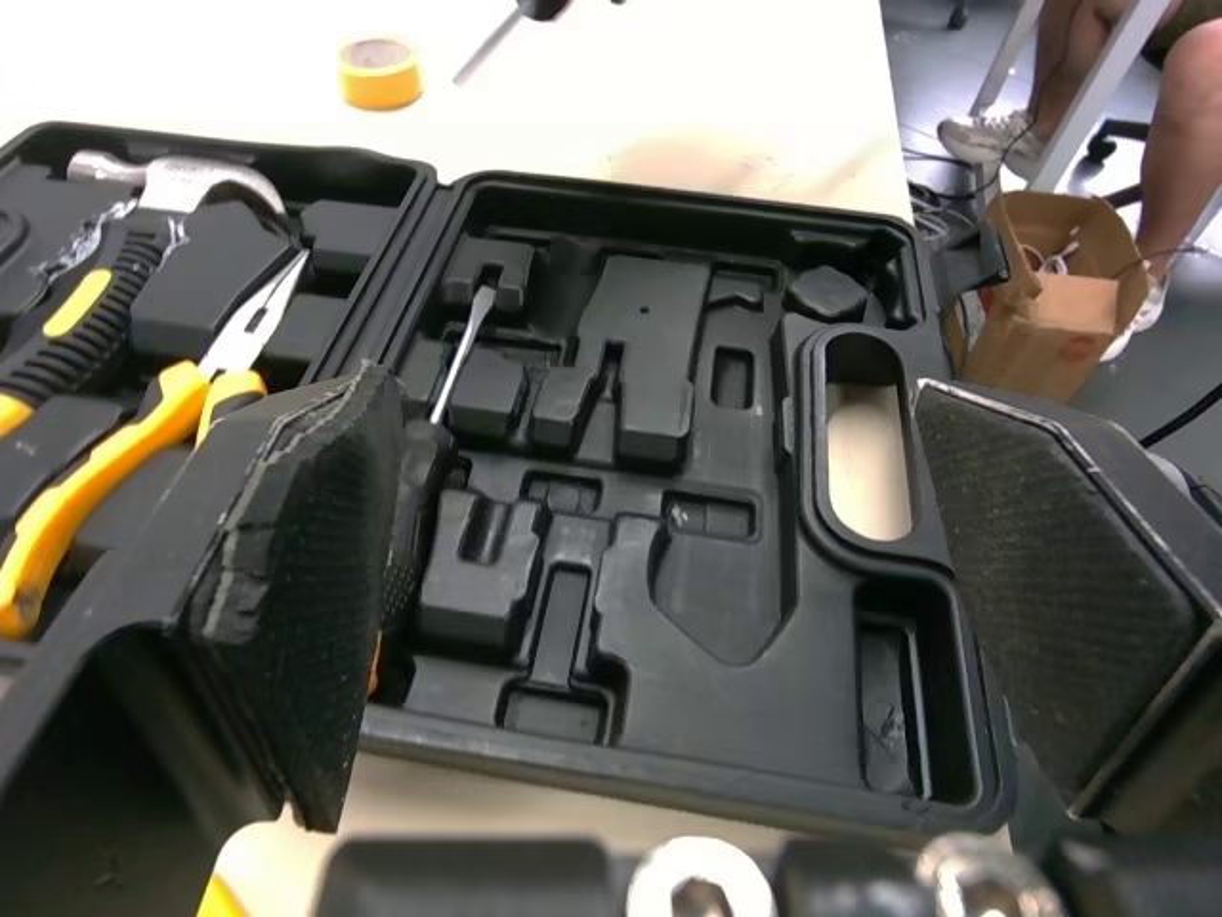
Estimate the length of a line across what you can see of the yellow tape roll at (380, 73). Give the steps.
Physical size ~ 4.0 cm
Edge pixels: (340, 73), (419, 73)
Size in the image = 419 - 340 = 79 px
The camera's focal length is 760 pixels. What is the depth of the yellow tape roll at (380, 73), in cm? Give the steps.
Distance = focal length * physical size / size in the image = 760 * 4.0 / 79 = 38.5 cm
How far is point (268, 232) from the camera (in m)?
0.272
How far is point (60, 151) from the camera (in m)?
0.306
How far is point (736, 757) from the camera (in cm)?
17.5
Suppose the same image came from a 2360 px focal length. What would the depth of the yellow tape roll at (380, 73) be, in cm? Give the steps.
Distance = focal length * physical size / size in the image = 2360 * 4.0 / 79 = 119.5 cm
